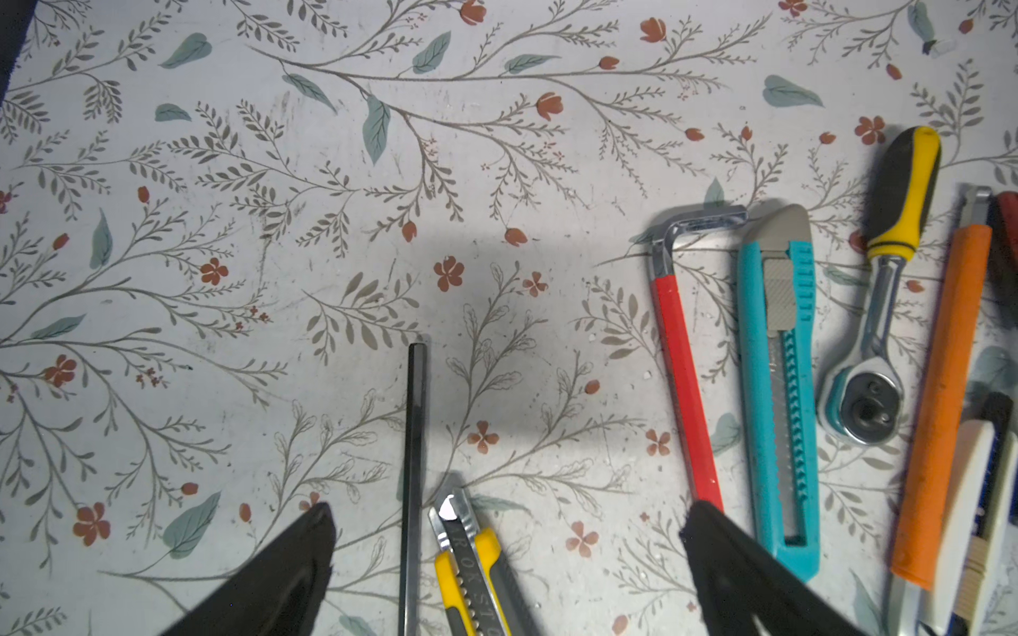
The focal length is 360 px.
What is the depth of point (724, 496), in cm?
16.5
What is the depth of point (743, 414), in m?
0.171
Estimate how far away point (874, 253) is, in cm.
17.3
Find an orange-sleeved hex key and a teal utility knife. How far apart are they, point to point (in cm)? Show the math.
Orange-sleeved hex key: pixel (920, 520), depth: about 15.2 cm
Teal utility knife: pixel (775, 255), depth: about 16.8 cm
Gap across the image: about 12.0 cm
Depth gap = 16.8 - 15.2 = 1.6 cm
Total distance = sqrt(gap across the image^2 + depth gap^2) = sqrt(12.0^2 + 1.6^2) = 12.1 cm
